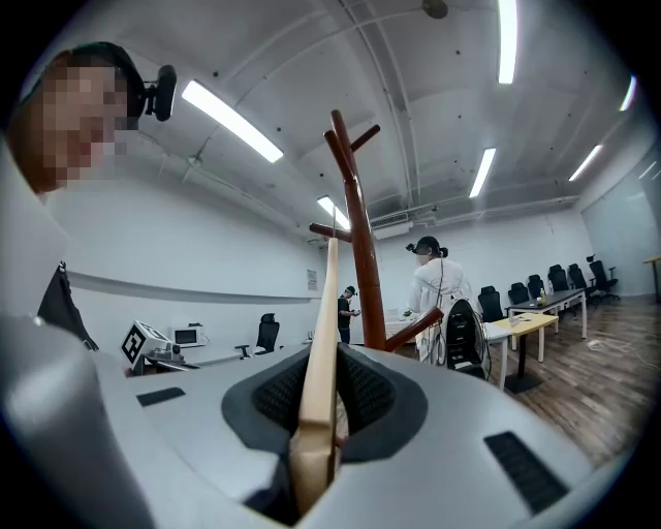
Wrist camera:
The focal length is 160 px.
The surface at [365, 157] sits 2.19 meters from the camera.
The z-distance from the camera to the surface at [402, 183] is 2.74 meters.
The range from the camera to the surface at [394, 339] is 0.19 meters.
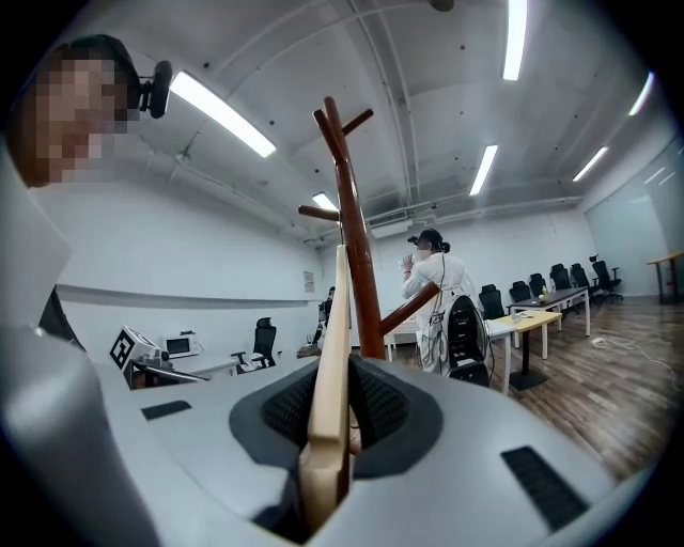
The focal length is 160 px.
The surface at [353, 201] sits 0.24 meters from the camera.
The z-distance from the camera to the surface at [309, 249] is 4.43 meters.
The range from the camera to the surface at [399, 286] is 3.76 meters.
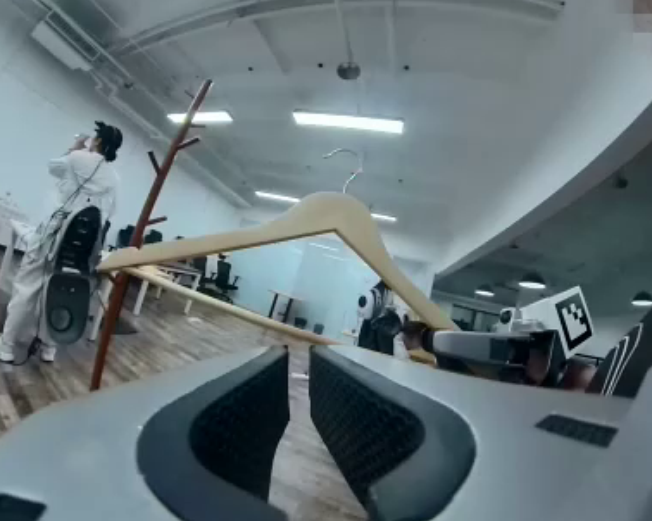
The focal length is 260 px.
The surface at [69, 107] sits 2.29 meters from the camera.
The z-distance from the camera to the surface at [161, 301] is 3.81 meters.
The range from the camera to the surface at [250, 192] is 5.91 meters.
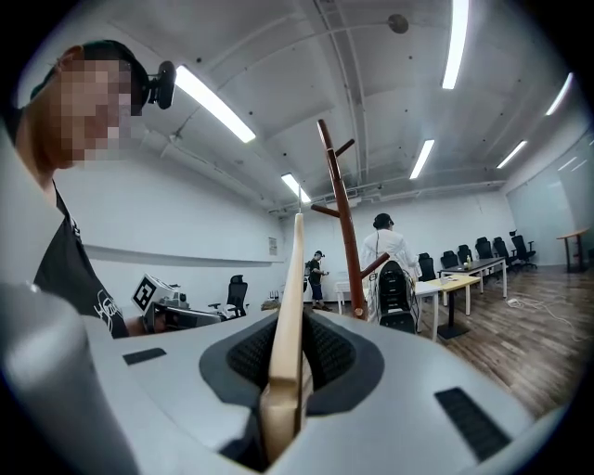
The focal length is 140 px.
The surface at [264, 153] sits 2.32 meters from the camera.
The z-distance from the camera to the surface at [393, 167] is 3.18 meters.
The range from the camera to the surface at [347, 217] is 0.36 meters.
